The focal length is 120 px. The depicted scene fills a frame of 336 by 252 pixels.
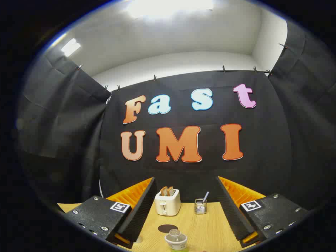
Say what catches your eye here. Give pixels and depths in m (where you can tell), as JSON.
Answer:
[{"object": "wooden table", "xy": [204, 226]}, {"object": "coaster", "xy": [168, 228]}, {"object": "white toaster", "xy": [167, 202], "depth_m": 0.480}, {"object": "bottle", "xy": [176, 242]}, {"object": "small wire-mesh holder", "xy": [200, 206]}]

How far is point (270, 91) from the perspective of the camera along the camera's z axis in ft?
2.486

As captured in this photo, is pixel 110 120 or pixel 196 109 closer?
pixel 196 109

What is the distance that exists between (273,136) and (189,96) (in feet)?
2.700

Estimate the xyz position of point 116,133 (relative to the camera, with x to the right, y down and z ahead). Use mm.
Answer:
(-541, 86, 1132)

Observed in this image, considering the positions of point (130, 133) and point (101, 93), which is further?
point (101, 93)

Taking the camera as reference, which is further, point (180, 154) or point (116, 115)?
point (116, 115)

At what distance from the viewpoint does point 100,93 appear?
4.457ft

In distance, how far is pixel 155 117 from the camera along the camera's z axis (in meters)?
1.027

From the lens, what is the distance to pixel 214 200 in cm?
60.4

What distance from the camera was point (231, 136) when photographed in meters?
0.734

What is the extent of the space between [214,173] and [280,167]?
1.789 ft

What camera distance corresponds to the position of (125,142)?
1040mm

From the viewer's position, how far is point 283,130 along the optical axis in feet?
1.924

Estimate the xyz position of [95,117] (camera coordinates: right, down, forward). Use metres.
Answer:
(-0.894, -0.131, 1.215)

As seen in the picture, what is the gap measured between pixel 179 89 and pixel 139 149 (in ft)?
2.385

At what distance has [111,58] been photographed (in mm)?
2060

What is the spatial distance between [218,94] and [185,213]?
1058mm
